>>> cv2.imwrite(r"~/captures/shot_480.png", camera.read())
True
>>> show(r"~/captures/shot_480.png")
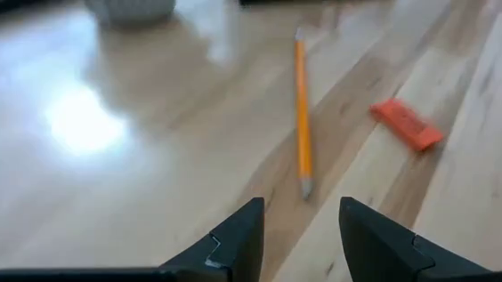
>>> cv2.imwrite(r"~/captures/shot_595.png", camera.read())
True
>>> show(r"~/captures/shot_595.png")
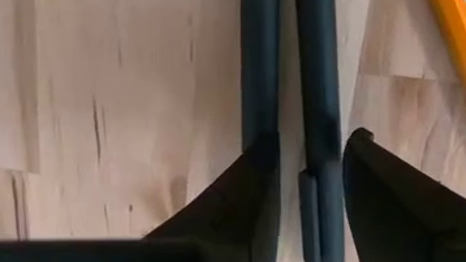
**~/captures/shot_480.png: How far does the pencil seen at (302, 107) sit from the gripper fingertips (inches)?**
4.4 inches

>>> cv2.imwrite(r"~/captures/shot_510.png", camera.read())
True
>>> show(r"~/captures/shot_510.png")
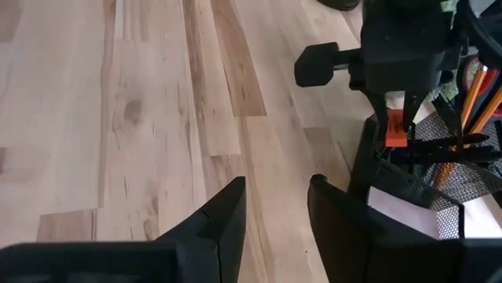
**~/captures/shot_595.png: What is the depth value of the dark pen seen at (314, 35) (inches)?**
4.2 inches

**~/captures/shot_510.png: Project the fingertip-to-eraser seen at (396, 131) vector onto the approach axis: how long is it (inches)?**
7.2 inches

